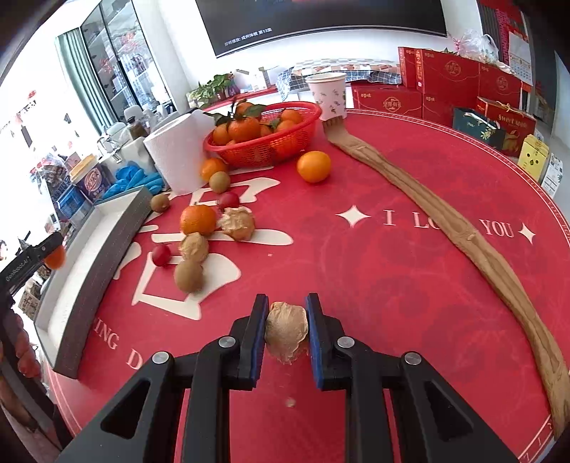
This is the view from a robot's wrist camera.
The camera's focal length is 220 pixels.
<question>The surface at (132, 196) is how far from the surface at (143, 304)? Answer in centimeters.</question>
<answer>21.0 cm</answer>
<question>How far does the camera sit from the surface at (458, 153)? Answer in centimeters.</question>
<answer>21.3 cm</answer>
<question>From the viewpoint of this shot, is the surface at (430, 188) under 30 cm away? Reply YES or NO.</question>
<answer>YES</answer>
